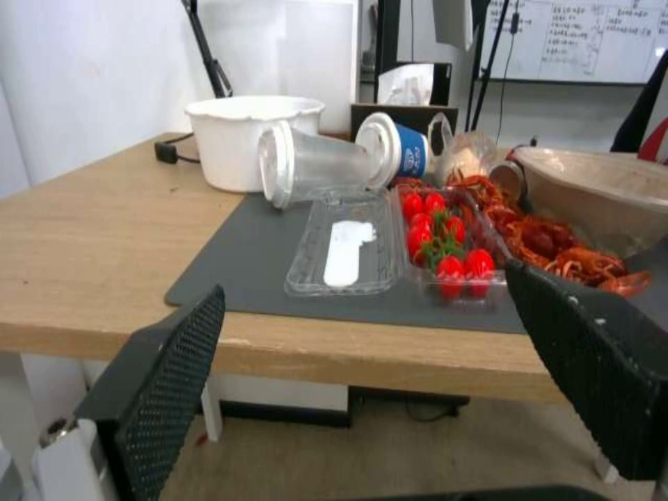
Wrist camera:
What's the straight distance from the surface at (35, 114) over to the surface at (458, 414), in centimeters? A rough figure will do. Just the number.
146
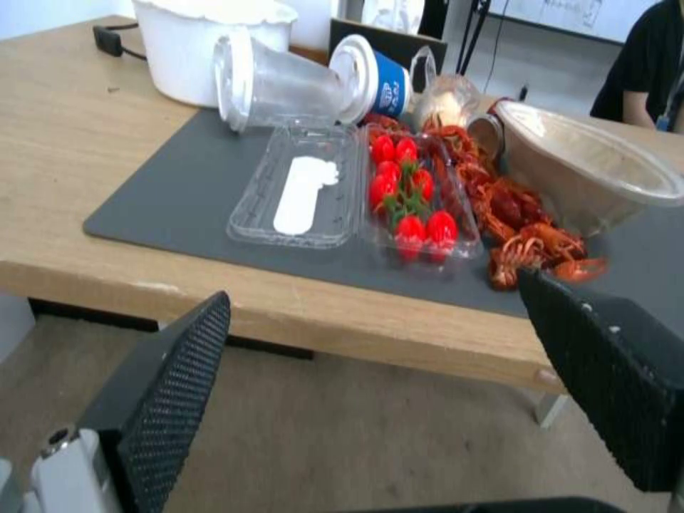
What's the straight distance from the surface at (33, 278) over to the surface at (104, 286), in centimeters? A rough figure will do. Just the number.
5
